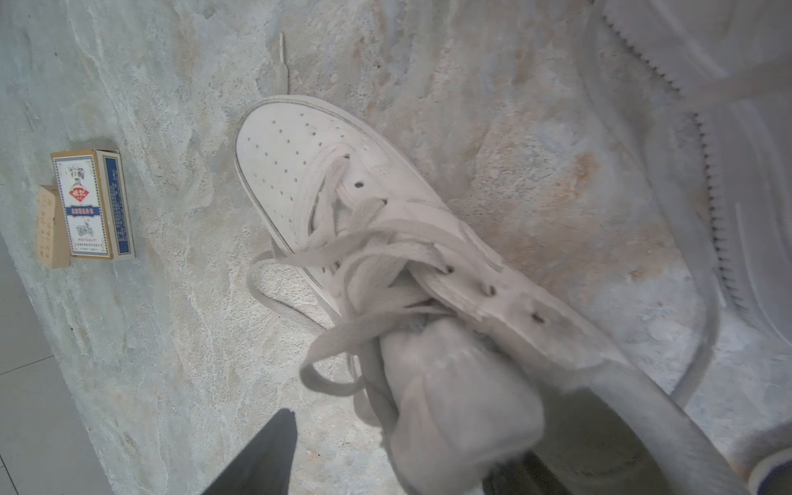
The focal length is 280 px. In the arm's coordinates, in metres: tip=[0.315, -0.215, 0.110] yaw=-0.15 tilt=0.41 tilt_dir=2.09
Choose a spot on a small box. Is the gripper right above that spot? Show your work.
Small box: pixel (89, 172)
Spot straight below the gripper: (422, 318)
Gap right in the image ≈ -0.275 m
Gap up in the image ≈ 0.098 m
Image right, in the arm's axes = (cos(yaw), sin(yaw)) = (cos(-0.15), sin(-0.15)) = (0.989, -0.149)
Image up, in the arm's axes = (-sin(yaw), cos(yaw)) = (0.149, 0.989)
Move = gap right × image right + gap up × image up = -0.275 × (0.989, -0.149) + 0.098 × (0.149, 0.989) = (-0.257, 0.138) m
Goal = tip + move = (0.315, -0.215) + (-0.257, 0.138) = (0.058, -0.077) m
Length of the move = √((-0.257)² + 0.138²) = 0.292 m
Lined up (within 0.02 m)? 0.292 ≥ 0.02, so no
